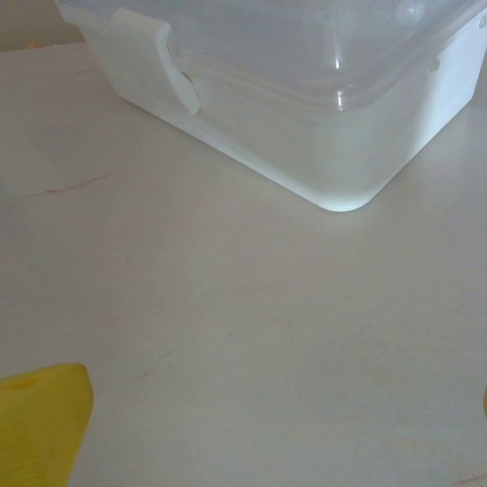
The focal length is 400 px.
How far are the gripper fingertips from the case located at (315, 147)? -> 114 mm.
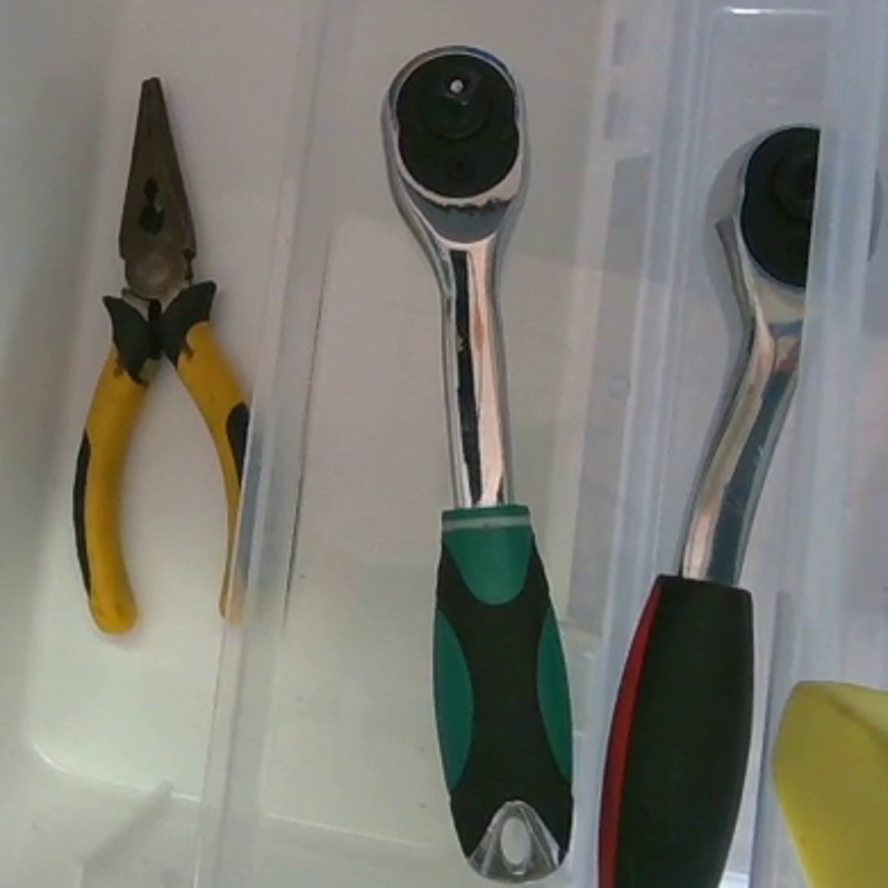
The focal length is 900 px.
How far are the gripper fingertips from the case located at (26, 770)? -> 203 mm.
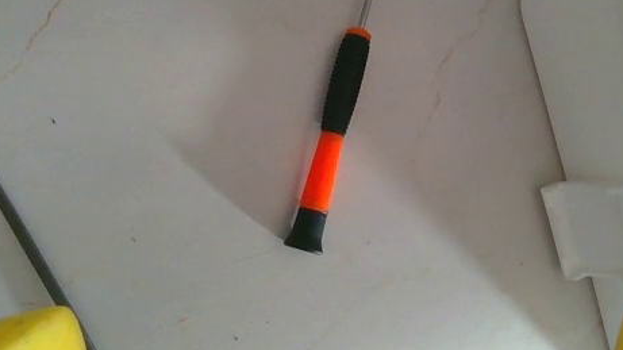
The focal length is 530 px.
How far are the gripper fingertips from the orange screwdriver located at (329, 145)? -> 126 mm.
